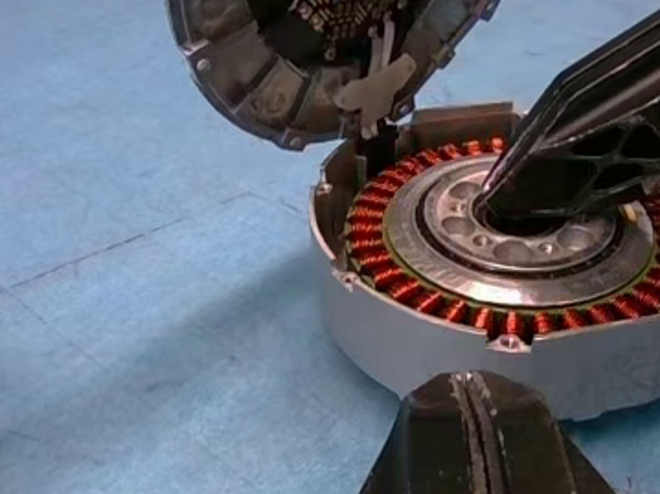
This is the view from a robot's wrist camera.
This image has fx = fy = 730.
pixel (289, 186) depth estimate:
23 cm.
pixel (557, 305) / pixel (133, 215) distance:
13 cm.
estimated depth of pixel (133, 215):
22 cm.
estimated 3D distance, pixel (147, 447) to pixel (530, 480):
10 cm.
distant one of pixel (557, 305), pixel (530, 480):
Pixel (557, 305).
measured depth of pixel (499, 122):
19 cm.
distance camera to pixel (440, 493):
7 cm.
